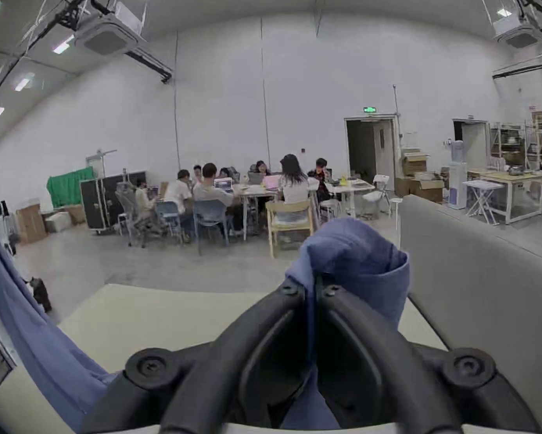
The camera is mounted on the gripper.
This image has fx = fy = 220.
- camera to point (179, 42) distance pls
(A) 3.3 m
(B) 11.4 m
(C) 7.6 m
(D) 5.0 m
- (D) 5.0 m
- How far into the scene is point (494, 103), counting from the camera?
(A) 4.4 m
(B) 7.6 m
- (A) 4.4 m
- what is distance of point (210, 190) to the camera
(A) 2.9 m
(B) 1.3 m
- (A) 2.9 m
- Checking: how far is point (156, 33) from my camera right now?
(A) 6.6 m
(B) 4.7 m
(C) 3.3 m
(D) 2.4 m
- (B) 4.7 m
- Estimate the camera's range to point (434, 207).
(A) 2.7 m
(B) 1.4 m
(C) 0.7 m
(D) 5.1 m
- (C) 0.7 m
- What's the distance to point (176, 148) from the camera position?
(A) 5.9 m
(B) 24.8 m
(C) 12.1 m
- (A) 5.9 m
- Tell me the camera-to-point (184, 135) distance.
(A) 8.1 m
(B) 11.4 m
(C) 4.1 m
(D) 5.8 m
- (D) 5.8 m
